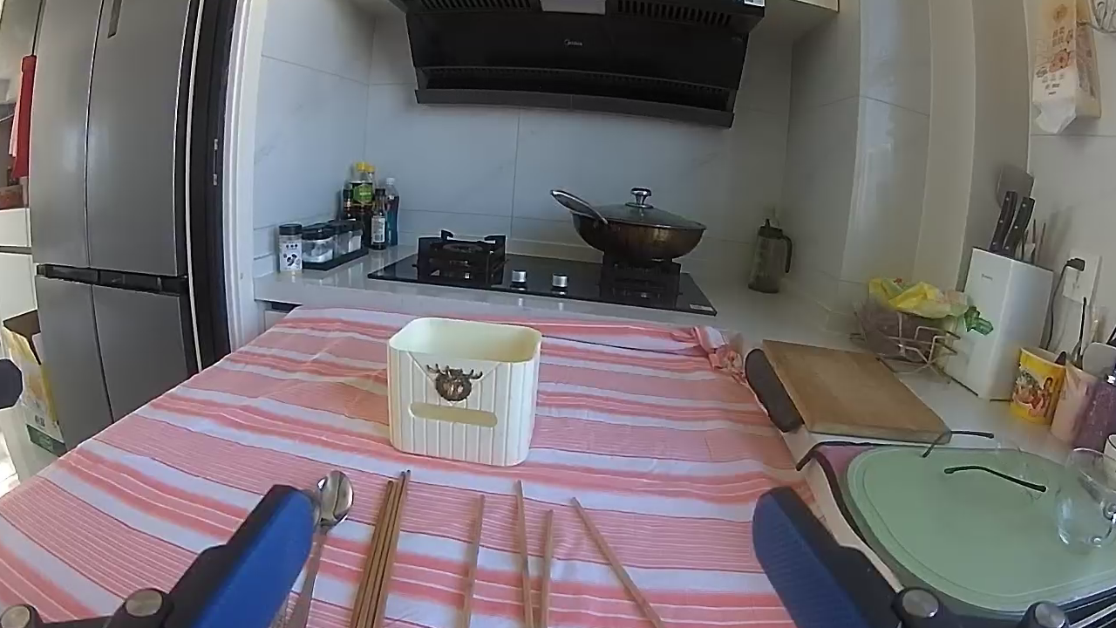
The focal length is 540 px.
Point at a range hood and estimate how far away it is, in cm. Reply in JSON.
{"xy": [532, 38], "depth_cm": 123.9}
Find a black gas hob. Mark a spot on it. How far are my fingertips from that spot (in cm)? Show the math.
Where the fingertips would meet: at (535, 476), depth ≈ 12.9 cm
Black gas hob: at (469, 263), depth ≈ 125.9 cm
Ahead = object depth - fingertip depth = 125.9 - 12.9 = 113.0 cm
Right of the fingertips ≈ -14.6 cm
Down from the fingertips ≈ -19.1 cm
Total distance = sqrt(ahead^2 + right^2 + down^2) = sqrt(113.0^2 + (-14.6)^2 + (-19.1)^2) = 115.5 cm
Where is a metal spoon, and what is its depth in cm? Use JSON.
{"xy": [333, 491], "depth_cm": 47.3}
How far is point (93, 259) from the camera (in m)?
1.103
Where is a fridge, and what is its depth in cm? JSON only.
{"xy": [111, 94], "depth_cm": 96.6}
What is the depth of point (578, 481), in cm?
56.3
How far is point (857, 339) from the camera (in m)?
0.953
